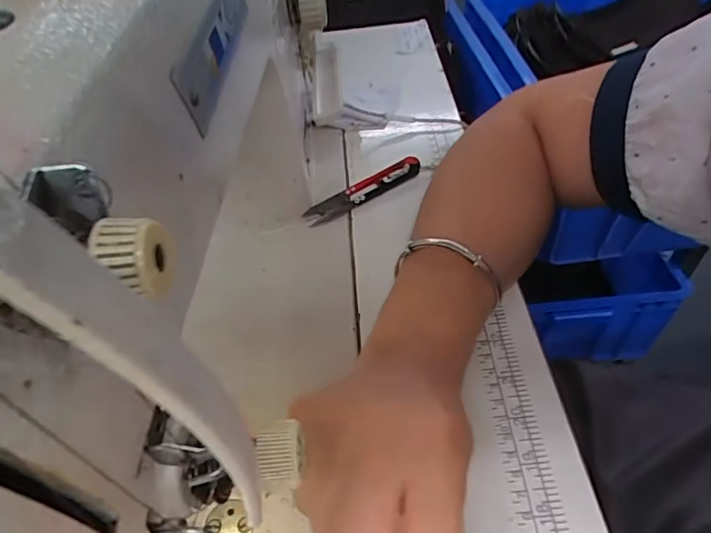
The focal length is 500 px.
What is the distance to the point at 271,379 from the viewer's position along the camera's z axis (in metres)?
0.315

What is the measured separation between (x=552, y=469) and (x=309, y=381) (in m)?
0.148

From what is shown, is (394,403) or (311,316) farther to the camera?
(311,316)

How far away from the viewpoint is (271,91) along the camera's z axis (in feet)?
1.053

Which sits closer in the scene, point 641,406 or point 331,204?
point 331,204

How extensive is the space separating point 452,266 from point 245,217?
6.89 inches

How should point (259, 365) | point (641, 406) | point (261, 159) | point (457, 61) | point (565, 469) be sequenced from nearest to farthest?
point (565, 469) → point (259, 365) → point (261, 159) → point (641, 406) → point (457, 61)

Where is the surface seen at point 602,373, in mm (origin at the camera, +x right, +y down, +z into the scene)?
(245, 106, 492)

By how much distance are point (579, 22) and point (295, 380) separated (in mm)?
790

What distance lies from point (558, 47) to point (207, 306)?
28.61 inches

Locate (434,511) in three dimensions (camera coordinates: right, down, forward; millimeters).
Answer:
(26, 83, 167)

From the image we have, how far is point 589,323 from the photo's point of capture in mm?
855

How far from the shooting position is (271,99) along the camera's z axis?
32.4 cm

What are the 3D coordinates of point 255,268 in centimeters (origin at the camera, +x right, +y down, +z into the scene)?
(-7.5, 0.2, 37.2)

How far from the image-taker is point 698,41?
266 millimetres

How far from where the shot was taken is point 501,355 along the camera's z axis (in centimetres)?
30.7

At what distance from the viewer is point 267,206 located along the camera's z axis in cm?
38.0

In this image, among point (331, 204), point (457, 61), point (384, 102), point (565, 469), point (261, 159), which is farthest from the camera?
point (457, 61)

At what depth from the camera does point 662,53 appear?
0.938 ft

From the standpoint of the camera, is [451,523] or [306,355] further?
[306,355]

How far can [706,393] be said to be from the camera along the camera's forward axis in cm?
45.8

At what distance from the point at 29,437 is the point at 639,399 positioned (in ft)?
1.655

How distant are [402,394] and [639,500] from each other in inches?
11.79
